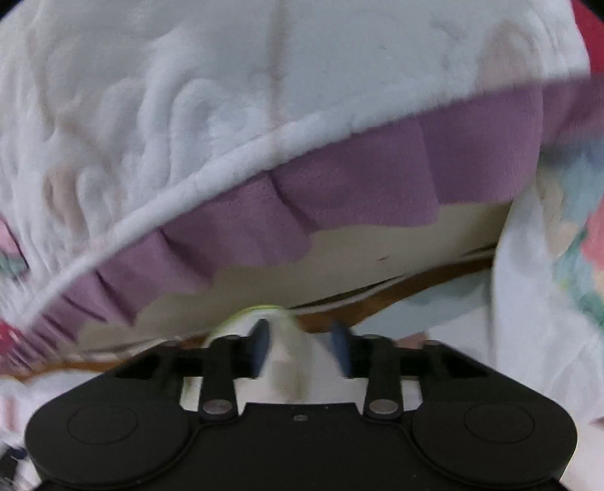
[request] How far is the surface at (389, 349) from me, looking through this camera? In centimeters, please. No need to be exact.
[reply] about 9 centimeters
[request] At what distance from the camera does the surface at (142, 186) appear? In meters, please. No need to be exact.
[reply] about 0.10 meters
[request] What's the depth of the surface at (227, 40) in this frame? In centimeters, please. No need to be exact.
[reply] about 6 centimeters
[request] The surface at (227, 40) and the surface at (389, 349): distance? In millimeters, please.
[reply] about 112 millimeters
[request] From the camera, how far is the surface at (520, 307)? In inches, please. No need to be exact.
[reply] about 7 inches
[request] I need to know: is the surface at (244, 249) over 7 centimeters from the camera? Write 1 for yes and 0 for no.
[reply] 1
